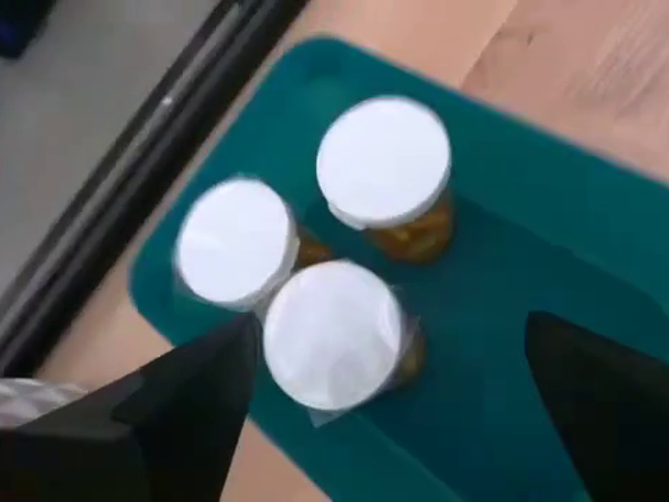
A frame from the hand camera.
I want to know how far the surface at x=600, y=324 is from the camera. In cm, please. 17.0 centimeters
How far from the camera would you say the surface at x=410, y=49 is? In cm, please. 23.5 centimeters
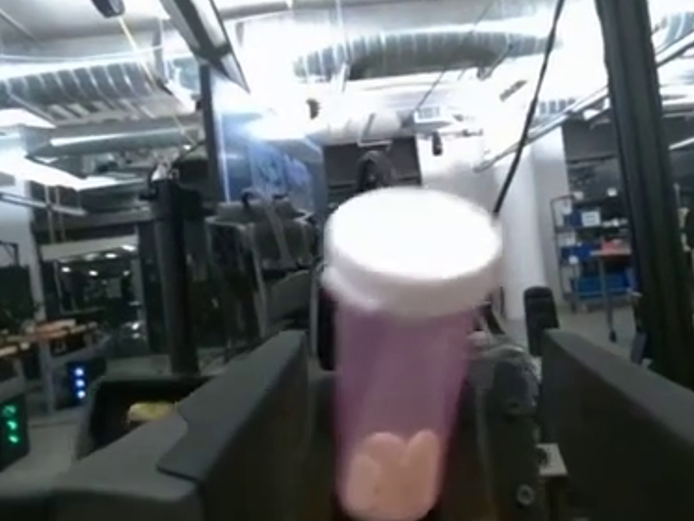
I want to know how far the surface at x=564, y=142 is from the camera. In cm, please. 564.0 centimeters
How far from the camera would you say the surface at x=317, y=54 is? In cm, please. 432.2 centimeters
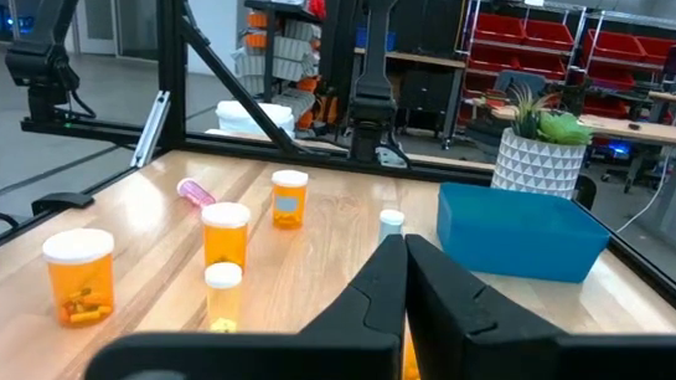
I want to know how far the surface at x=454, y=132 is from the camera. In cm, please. 401.4 centimeters
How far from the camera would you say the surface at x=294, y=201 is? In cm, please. 50.3 centimeters
